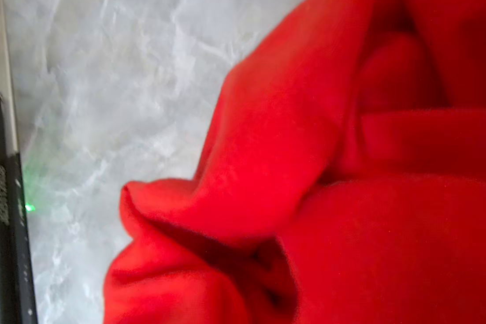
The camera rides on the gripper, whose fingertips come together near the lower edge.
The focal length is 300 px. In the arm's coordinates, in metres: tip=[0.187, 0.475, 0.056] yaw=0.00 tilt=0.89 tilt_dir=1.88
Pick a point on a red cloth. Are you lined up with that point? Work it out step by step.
Red cloth: pixel (445, 25)
Going straight down, the gripper lands at: (264, 309)
Error right in the image ≈ 0.074 m
Error up in the image ≈ 0.079 m
Image right, in the arm's axes = (cos(yaw), sin(yaw)) = (cos(0.00), sin(0.00)) = (1.000, 0.000)
Image up, in the arm's axes = (-sin(yaw), cos(yaw)) = (0.000, 1.000)
Move = error right · image right + error up · image up = 0.074 · (1.000, 0.000) + 0.079 · (0.000, 1.000) = (0.074, 0.079) m
Target = tip + move = (0.187, 0.475) + (0.074, 0.079) = (0.261, 0.554) m
Distance to move = √(0.074² + 0.079²) = 0.108 m
Lined up (within 0.02 m)? 0.108 ≥ 0.02, so no
